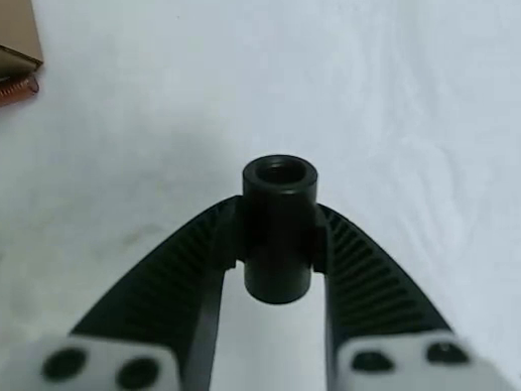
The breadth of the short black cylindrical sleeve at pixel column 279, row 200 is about 2.0 cm.
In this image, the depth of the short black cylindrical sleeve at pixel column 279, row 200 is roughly 11.9 cm.
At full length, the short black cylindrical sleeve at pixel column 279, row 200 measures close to 4.4 cm.
